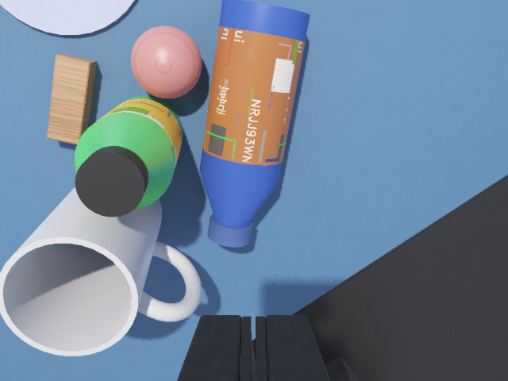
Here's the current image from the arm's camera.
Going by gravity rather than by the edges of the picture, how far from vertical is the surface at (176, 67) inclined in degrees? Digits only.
69
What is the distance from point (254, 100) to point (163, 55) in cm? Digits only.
5.7
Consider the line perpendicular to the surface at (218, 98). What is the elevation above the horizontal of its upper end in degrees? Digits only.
36
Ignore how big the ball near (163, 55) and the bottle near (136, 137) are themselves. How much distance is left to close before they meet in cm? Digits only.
0.4
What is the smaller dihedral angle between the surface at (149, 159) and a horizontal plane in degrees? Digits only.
63
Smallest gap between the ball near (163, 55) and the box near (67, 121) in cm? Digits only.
2.6
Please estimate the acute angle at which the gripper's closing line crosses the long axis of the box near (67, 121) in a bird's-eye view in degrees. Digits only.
76
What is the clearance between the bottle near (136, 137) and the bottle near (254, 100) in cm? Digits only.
1.4
